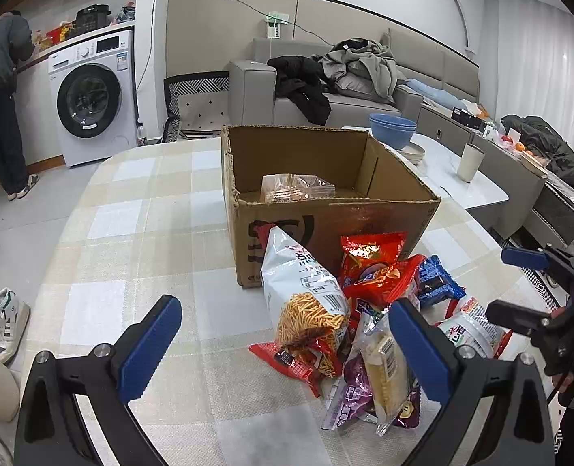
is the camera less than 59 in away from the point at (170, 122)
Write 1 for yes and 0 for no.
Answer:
0
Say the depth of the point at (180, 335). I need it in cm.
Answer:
26.1 cm.
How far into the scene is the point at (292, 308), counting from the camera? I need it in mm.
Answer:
188 mm.
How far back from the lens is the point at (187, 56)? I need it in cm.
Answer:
213.2 cm.
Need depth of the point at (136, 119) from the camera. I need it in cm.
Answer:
183.1 cm.
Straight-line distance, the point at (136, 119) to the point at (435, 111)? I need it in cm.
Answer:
277.1 cm.
